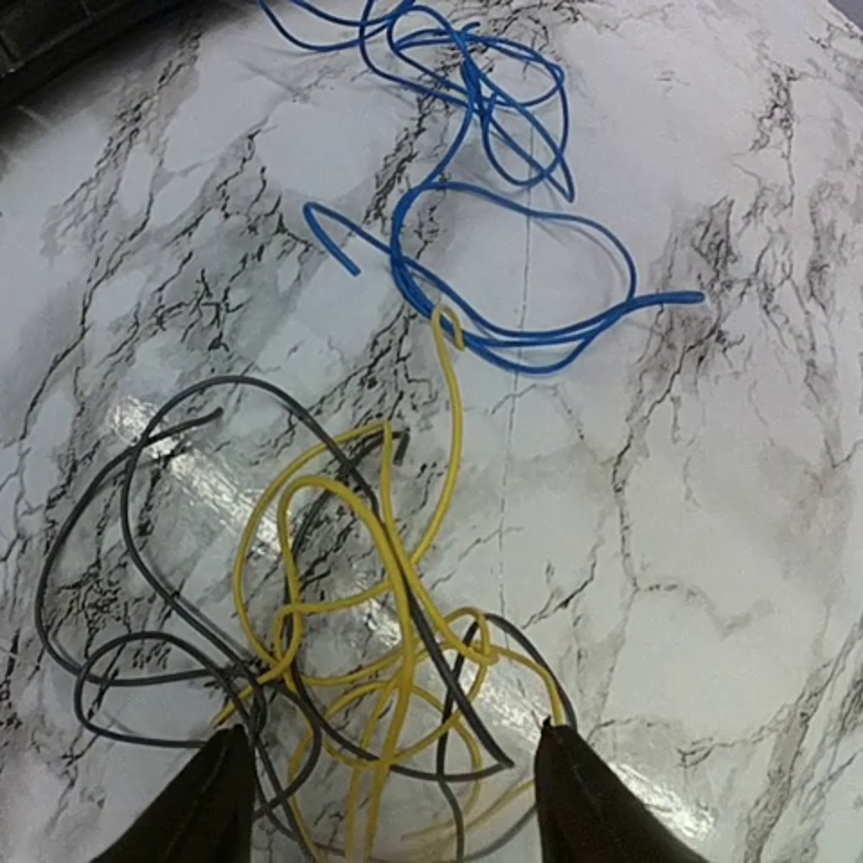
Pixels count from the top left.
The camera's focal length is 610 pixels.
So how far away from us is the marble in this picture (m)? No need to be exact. ~0.17 metres
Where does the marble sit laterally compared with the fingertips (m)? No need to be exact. 0.10 metres right
